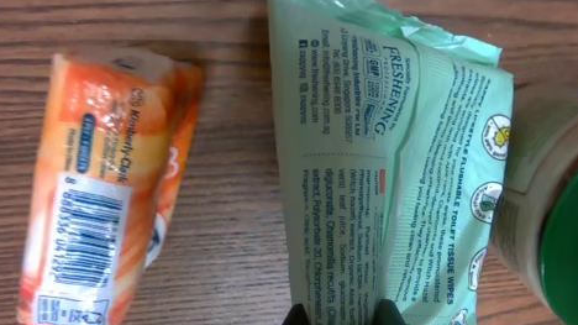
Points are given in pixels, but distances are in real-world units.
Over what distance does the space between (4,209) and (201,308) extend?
0.082 m

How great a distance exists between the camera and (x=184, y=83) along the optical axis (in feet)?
0.388

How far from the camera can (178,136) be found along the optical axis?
13.8cm

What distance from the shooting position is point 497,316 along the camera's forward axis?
0.174m

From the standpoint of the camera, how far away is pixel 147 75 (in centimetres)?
9.8

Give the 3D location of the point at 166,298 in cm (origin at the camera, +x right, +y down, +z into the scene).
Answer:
(-5.0, 5.6, 16.9)

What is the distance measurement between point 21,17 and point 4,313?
11.5 cm

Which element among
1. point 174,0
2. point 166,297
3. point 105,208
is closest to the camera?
point 105,208

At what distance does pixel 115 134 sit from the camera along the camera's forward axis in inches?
3.80

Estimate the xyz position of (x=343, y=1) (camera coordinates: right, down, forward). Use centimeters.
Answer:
(1.8, -5.2, 13.2)

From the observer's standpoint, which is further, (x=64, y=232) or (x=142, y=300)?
(x=142, y=300)

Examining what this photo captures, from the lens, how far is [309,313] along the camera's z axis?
0.074 metres

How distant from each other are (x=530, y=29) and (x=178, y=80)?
0.123 metres

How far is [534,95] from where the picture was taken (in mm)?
125

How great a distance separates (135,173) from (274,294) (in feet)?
0.300

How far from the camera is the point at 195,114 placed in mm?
142

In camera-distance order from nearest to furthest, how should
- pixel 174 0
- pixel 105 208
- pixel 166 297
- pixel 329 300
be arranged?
pixel 329 300, pixel 105 208, pixel 174 0, pixel 166 297

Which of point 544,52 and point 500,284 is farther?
point 500,284

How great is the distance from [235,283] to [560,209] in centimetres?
12.3

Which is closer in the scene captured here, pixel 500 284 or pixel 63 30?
pixel 63 30

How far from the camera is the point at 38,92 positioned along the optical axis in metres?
0.145

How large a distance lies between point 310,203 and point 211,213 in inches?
3.46

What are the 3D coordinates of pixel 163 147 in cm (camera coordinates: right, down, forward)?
(-3.1, -0.4, 10.6)
